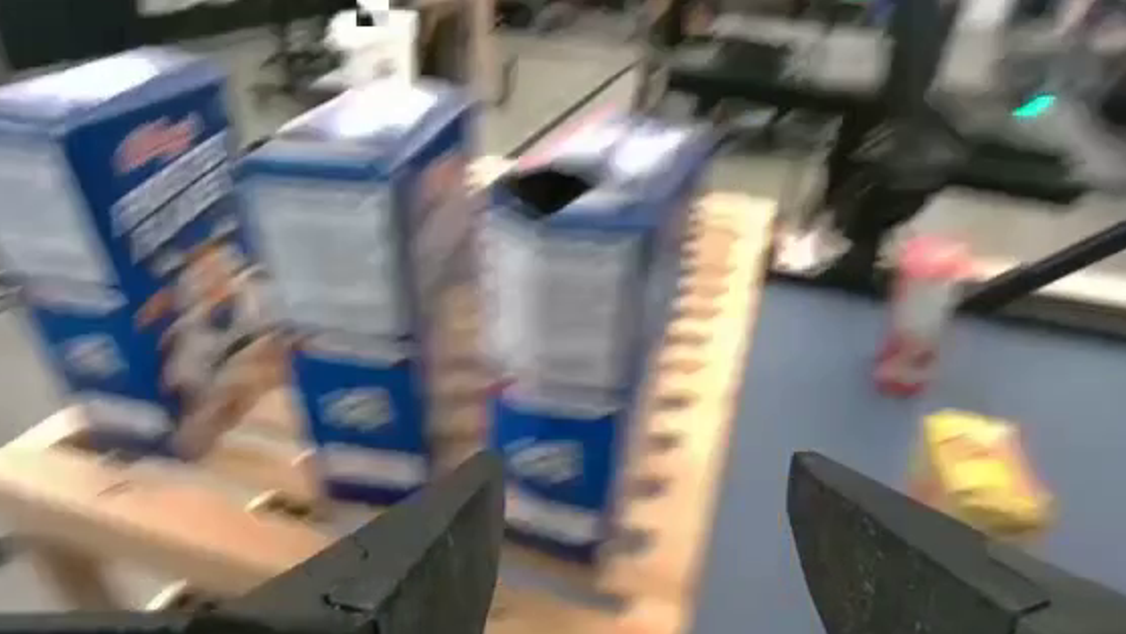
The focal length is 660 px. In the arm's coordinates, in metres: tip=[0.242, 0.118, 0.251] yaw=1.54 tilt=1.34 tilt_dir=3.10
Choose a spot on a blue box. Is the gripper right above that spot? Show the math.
Blue box: pixel (590, 207)
Spot straight below the gripper: below the image
Error right in the image ≈ -0.010 m
Error up in the image ≈ 0.056 m
Image right, in the arm's axes = (cos(yaw), sin(yaw)) = (cos(1.54), sin(1.54)) = (0.031, 1.000)
Image up, in the arm's axes = (-sin(yaw), cos(yaw)) = (-1.000, 0.031)
Move = error right × image right + error up × image up = -0.010 × (0.031, 1.000) + 0.056 × (-1.000, 0.031) = (-0.056, -0.008) m
Target = tip + move = (0.242, 0.118) + (-0.056, -0.008) = (0.186, 0.110) m
Distance to move = √((-0.056)² + (-0.008)²) = 0.057 m
Lined up (within 0.02 m)? 0.057 ≥ 0.02, so no
